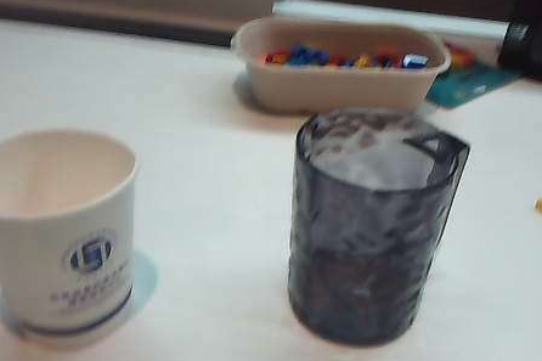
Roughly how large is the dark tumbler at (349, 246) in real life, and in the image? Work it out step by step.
Physical size ≈ 12.1 cm
Endpoints: (321, 335), (393, 110)
Size in pixels = √((393 − 321)² + (335 − 110)²) = 236 px
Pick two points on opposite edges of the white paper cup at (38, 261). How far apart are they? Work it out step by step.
Physical size ≈ 9.9 cm
Endpoints: (35, 340), (44, 130)
Size in pixels = √((44 − 35)² + (340 − 130)²) = 210 px
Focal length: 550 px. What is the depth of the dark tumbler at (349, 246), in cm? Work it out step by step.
Distance = focal length × physical size ÷ size in pixels = 550 × 12.1 ÷ 236 = 28.2 cm
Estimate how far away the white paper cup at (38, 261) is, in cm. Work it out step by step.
Distance = focal length × physical size ÷ size in pixels = 550 × 9.9 ÷ 210 = 25.9 cm
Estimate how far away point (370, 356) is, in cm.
27.6
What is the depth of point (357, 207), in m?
0.231
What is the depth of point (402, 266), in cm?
25.3
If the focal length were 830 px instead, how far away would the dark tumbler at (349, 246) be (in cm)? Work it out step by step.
Distance = focal length × physical size ÷ size in pixels = 830 × 12.1 ÷ 236 = 42.6 cm
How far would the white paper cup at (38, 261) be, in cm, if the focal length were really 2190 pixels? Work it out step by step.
Distance = focal length × physical size ÷ size in pixels = 2190 × 9.9 ÷ 210 = 103.2 cm
